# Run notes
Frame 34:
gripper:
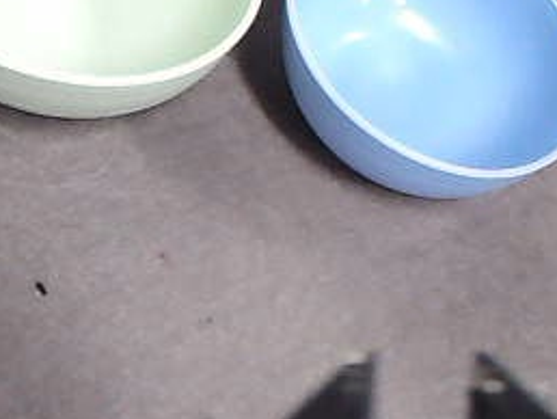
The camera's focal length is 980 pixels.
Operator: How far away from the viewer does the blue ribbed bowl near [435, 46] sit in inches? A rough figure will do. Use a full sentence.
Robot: The blue ribbed bowl near [435, 46] is at a depth of 18 inches.
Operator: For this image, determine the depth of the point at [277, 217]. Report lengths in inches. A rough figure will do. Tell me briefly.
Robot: The camera depth at the point at [277, 217] is 16 inches.
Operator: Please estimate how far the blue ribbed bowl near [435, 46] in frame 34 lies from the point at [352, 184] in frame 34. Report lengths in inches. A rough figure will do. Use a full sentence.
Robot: The segment joining the blue ribbed bowl near [435, 46] in frame 34 and the point at [352, 184] in frame 34 has a length of 3 inches.
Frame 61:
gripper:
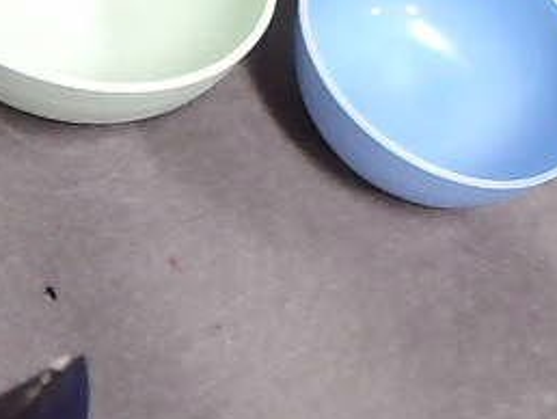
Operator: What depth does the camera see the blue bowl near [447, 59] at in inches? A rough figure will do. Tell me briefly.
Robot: The blue bowl near [447, 59] sits 18 inches from the camera.
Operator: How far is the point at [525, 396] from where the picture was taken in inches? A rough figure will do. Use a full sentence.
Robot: Measured from the camera, the point at [525, 396] is 15 inches away.
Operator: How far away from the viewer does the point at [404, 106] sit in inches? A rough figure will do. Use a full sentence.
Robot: Measured from the camera, the point at [404, 106] is 17 inches away.
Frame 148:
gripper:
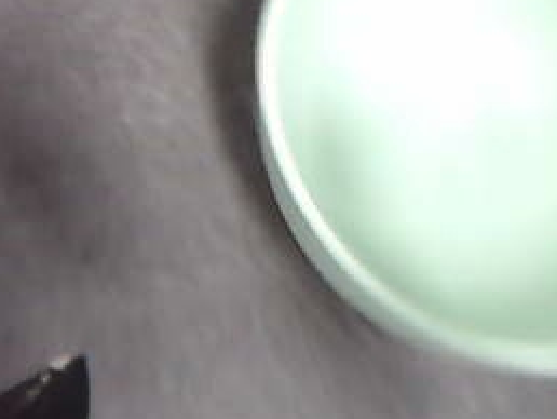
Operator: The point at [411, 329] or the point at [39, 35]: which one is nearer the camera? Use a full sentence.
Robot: Of the point at [411, 329] and the point at [39, 35], the one in front from the camera's view is the point at [411, 329].
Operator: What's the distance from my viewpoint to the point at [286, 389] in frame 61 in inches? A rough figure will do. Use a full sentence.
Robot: The estimated depth of the point at [286, 389] in frame 61 from the camera is 14 inches.
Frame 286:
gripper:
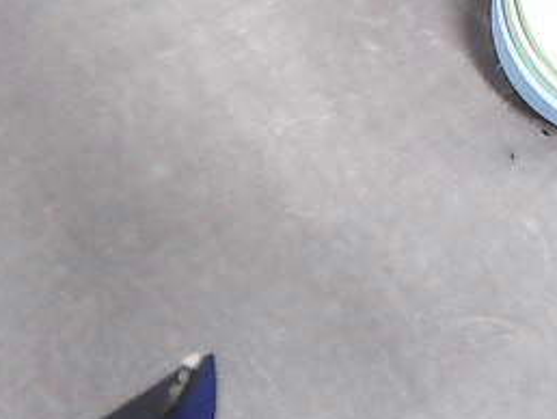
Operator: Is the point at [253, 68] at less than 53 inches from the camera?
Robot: yes
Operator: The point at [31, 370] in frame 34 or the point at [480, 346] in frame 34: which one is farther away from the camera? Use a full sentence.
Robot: Of the two, the point at [31, 370] in frame 34 and the point at [480, 346] in frame 34, the farther is the point at [480, 346] in frame 34.
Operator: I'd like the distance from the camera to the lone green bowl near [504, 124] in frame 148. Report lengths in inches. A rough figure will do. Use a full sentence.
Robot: Looking through the camera, the lone green bowl near [504, 124] in frame 148 is about 12 inches away.
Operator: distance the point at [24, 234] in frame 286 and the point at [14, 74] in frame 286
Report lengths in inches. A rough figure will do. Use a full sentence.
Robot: distance from the point at [24, 234] in frame 286 to the point at [14, 74] in frame 286 is roughly 4 inches
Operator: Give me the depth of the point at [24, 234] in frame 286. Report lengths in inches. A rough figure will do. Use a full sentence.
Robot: The distance between the lens and the point at [24, 234] in frame 286 is 20 inches.
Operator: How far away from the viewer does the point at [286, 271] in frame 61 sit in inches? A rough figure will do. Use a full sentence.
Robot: The point at [286, 271] in frame 61 sits 15 inches from the camera.
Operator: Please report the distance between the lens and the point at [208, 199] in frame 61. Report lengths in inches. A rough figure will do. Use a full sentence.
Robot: From where the picture was taken, the point at [208, 199] in frame 61 is about 15 inches away.
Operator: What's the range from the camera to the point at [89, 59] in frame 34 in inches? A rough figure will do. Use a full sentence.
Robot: The z-distance from the camera to the point at [89, 59] in frame 34 is 16 inches.
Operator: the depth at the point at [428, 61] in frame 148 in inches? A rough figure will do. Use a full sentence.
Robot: The point at [428, 61] in frame 148 lies at roughly 12 inches from the camera.
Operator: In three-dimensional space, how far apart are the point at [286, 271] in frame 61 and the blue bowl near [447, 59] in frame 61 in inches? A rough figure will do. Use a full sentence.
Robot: Measured in 3D, the distance from the point at [286, 271] in frame 61 to the blue bowl near [447, 59] in frame 61 is 6 inches.
